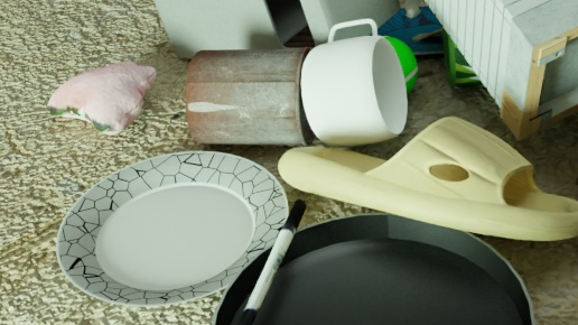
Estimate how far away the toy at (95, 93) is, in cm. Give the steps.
Endpoints: (49, 99), (144, 99)
True size ≈ 9.2 cm
Apparent size = 144 − 49 = 95 px
Focal length ≈ 1030 px
Depth = focal length × true size / apparent size = 1030 × 9.2 / 95 = 99.7 cm
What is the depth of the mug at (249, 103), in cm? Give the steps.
Endpoints: (185, 97), (300, 97)
True size ≈ 10.7 cm
Apparent size = 300 − 185 = 115 px
Depth = focal length × true size / apparent size = 1030 × 10.7 / 115 = 95.8 cm
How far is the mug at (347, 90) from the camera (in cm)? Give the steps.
Endpoints: (353, 20), (353, 146)
True size ≈ 11.2 cm
Apparent size = 146 − 20 = 126 px
Depth = focal length × true size / apparent size = 1030 × 11.2 / 126 = 91.6 cm
